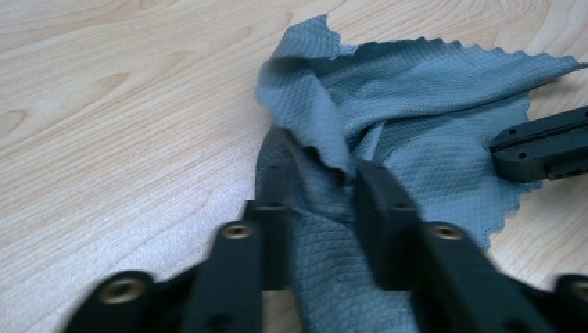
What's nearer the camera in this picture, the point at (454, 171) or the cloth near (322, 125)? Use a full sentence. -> In the depth comparison of the point at (454, 171) and the cloth near (322, 125), the closer one is the cloth near (322, 125).
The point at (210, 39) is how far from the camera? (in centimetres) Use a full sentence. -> From the lens, the point at (210, 39) is about 19.1 cm away.
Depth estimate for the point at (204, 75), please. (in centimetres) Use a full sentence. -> From the lens, the point at (204, 75) is about 17.5 cm away.
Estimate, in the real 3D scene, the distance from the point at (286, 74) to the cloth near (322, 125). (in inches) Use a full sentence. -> As the crow flies, the point at (286, 74) to the cloth near (322, 125) is 1.6 in.
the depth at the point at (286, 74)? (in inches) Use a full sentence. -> Seen from the camera, the point at (286, 74) lies at a depth of 5.4 in.
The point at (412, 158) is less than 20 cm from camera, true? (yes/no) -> Yes.
